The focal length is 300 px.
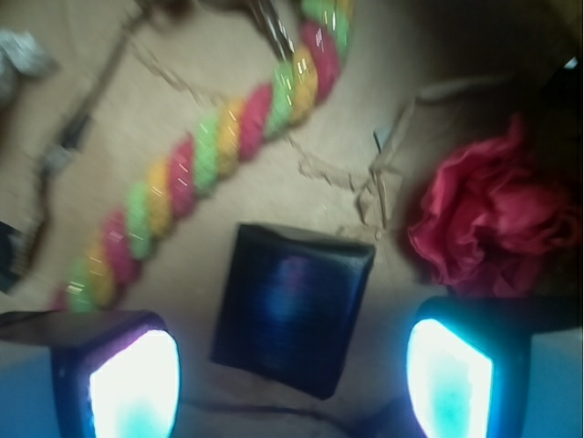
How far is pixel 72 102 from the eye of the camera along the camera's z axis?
100 mm

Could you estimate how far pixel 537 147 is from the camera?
100mm

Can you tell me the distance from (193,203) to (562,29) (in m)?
0.154

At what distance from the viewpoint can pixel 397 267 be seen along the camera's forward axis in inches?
4.27

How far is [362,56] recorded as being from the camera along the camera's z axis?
10.4cm

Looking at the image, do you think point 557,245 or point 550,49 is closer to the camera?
point 557,245

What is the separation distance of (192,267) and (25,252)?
0.061 m

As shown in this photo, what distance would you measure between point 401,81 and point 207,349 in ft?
0.392

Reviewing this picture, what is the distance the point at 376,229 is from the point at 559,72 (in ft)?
0.291

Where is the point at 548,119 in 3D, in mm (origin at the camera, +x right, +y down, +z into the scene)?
(97, -37, 98)

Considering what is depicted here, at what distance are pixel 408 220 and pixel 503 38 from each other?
7.7cm

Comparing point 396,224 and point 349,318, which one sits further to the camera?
point 396,224

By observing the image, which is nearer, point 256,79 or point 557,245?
point 557,245

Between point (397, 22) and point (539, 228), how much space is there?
0.084 meters

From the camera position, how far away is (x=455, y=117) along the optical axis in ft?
0.332

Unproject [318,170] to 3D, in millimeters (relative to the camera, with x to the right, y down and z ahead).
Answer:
(15, -19, 107)

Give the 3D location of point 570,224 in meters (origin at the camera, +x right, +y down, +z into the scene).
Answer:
(0.073, 0.000, 0.068)

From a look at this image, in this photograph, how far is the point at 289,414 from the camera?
0.363 feet

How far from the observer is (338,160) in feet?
0.352

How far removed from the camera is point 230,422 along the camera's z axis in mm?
110

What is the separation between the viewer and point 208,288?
4.25 inches
